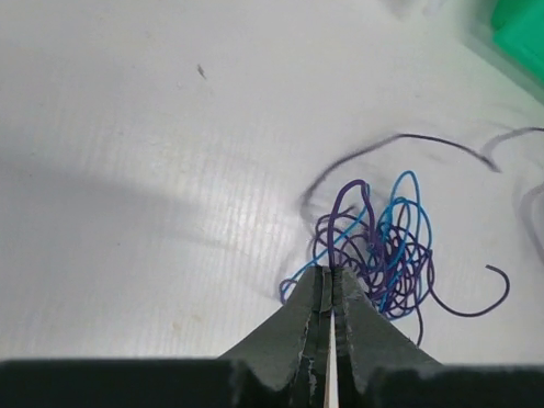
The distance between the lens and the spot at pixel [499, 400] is 3.0 cm.
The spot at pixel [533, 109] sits 33.5 cm from the camera.
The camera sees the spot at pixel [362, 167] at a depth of 29.4 cm.
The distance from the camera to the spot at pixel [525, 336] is 34.9 cm.
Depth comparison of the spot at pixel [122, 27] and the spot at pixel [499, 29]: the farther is the spot at pixel [499, 29].
